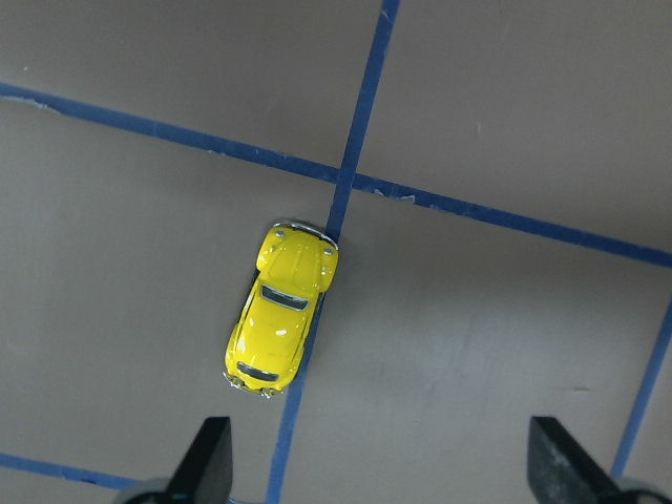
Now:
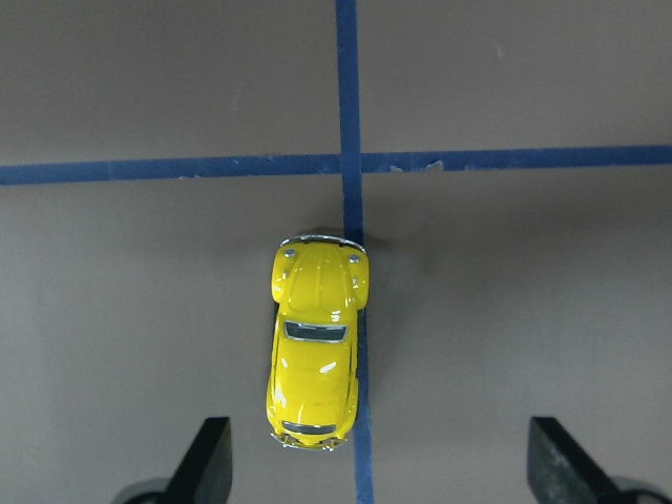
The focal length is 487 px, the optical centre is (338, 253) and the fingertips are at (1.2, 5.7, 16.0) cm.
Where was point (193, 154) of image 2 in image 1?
[225, 136]
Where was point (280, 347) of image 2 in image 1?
[253, 303]
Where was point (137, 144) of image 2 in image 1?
[183, 115]
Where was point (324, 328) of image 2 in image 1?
[291, 297]
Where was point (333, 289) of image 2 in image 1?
[306, 270]
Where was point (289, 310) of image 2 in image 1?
[267, 276]
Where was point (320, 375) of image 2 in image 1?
[278, 332]
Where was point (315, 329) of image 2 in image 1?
[284, 296]
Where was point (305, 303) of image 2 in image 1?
[281, 275]
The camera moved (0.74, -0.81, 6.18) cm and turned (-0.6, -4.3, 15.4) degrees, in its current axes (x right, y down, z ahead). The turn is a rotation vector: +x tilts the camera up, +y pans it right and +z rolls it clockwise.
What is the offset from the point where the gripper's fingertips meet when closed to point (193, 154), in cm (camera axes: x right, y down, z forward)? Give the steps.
Same point in image 1: (225, 136)
Lens distortion: small
Corrected for the turn = (225, 136) rotated by (0.6, 4.3, -15.4) degrees = (235, 162)
Disparity in x = 235 − 193 = 42 px
Pixels from centre = 235 − 338 = -103 px
Depth = (focal length × move right − pixels from centre × move ahead) ÷ disparity = (487 × 0.74 − (-103) × 6.18) ÷ 42 = (360.38 − (-636.54)) ÷ 42 = 996.92 ÷ 42 = 23.7 cm
Right of the camera = (x − centre x) × depth ÷ focal length = (193 − 338) × 23.7 ÷ 487 = -7.1 cm
Down from the camera = (y − centre y) × depth ÷ focal length = (154 − 253) × 23.7 ÷ 487 = -4.8 cm
Offset = (right, down, depth) − fingertips = (-7.1, -4.8, 23.7) − (1.2, 5.7, 16.0) = (-8.3, -10.5, 7.7) cm
Between the fingers? no
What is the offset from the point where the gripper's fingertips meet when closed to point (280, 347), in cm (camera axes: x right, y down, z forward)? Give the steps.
Same point in image 1: (253, 303)
Lens distortion: small
Corrected for the turn = (253, 303) rotated by (0.6, 4.3, -15.4) degrees = (305, 313)
Disparity in y = 313 − 347 = -34 px
Pixels from centre = 313 − 253 = 60 px
Depth = (focal length × move down − pixels from centre × move ahead) ÷ disparity = (487 × (-0.81) − 60 × 6.18) ÷ (-34) = (-394.47 − 370.8) ÷ (-34) = -765.27 ÷ (-34) = 22.5 cm
Right of the camera = (x − centre x) × depth ÷ focal length = (280 − 338) × 22.5 ÷ 487 = -2.7 cm
Down from the camera = (y − centre y) × depth ÷ focal length = (347 − 253) × 22.5 ÷ 487 = 4.3 cm
Offset = (right, down, depth) − fingertips = (-2.7, 4.3, 22.5) − (1.2, 5.7, 16.0) = (-3.9, -1.4, 6.5) cm
Between the fingers? no
